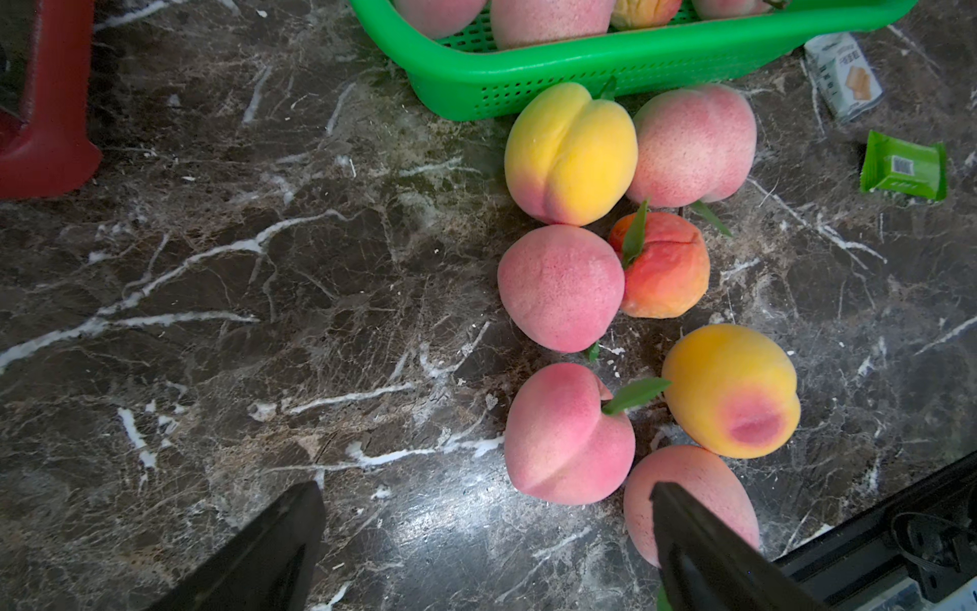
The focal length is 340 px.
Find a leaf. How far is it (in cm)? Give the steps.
Position in the image: (700, 209)
Edges: (693, 203), (732, 233)
Apparent size = sqrt((732 - 693)^2 + (233 - 203)^2) = 49 px
True size: about 3.5 cm
Distance = focal length * true size / apparent size = 340 * 3.5 / 49 = 24.3 cm
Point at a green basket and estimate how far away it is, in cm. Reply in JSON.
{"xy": [473, 81], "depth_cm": 16.5}
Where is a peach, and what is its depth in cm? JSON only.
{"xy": [730, 395], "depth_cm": 20.6}
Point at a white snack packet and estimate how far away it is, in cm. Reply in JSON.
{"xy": [839, 66], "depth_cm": 31.0}
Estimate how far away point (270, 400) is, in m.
0.224
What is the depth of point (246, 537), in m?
0.073
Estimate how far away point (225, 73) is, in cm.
23.4
